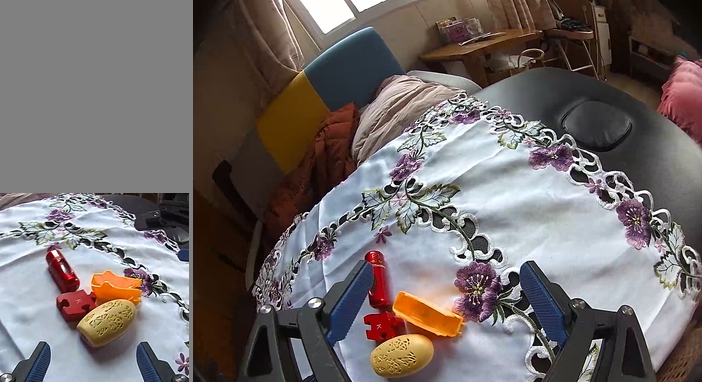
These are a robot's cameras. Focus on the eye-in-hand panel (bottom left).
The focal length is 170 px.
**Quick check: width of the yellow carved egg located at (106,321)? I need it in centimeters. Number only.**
4.1

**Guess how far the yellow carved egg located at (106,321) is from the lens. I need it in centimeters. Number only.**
17.4

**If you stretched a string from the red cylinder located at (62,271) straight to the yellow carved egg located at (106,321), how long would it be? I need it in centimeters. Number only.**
9.1

